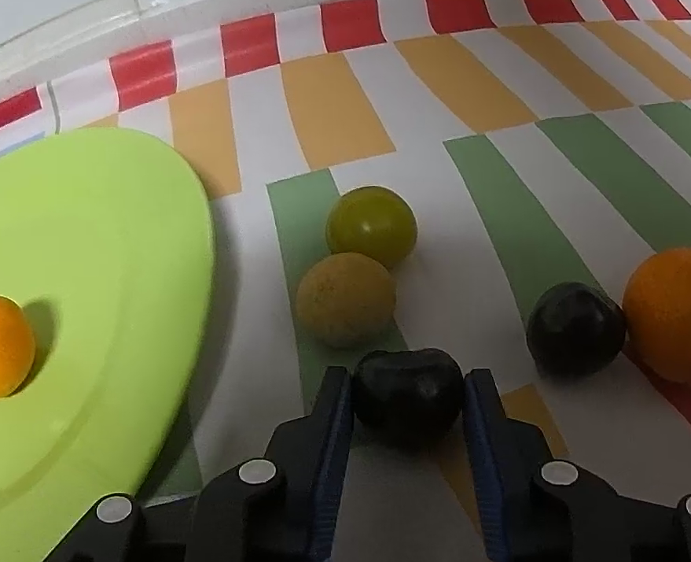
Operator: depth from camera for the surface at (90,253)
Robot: 17 centimeters
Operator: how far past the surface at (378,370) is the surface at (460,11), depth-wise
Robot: 16 centimeters
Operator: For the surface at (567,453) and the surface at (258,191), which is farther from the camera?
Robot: the surface at (258,191)
